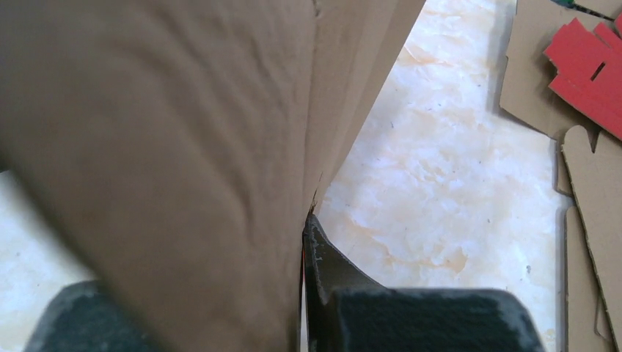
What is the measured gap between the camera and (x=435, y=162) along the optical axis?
10.80 inches

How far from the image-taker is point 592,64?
0.31 meters

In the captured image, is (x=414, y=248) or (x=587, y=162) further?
(x=587, y=162)

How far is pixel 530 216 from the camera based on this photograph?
260 mm

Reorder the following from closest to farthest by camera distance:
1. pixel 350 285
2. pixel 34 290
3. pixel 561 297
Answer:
1. pixel 350 285
2. pixel 34 290
3. pixel 561 297

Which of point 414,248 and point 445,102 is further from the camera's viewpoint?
point 445,102

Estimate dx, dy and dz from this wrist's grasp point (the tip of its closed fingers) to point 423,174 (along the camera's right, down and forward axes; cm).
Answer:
(9.9, -2.3, 11.9)

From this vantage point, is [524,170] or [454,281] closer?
[454,281]

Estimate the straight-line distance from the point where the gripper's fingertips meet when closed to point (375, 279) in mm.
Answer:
107

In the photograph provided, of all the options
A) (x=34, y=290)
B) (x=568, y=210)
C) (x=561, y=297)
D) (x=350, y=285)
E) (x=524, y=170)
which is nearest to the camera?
(x=350, y=285)

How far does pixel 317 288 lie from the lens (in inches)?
2.76

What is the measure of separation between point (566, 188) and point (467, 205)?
0.09 meters

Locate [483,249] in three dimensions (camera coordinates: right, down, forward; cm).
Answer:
(13.3, 5.5, 24.4)

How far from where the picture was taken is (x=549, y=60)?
1.055ft

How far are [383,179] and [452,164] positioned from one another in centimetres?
6.6

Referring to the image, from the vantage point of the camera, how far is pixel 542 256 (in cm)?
24.6

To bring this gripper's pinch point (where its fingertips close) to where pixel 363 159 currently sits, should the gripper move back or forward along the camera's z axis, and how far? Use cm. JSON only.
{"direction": "forward", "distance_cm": 12.0}

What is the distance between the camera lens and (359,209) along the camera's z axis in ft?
0.82

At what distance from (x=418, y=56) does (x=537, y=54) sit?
120mm

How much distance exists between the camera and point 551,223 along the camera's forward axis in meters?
0.26

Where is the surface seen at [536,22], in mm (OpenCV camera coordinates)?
(240, -166, 334)

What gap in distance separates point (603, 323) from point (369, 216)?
0.18 meters

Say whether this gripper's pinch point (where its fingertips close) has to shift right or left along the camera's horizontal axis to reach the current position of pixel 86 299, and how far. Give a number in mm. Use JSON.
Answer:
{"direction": "left", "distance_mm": 20}

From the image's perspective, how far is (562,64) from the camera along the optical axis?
0.986 ft

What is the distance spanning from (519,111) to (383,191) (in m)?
0.16

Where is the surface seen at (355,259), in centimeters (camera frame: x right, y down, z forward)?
(3.2, 5.9, 23.2)
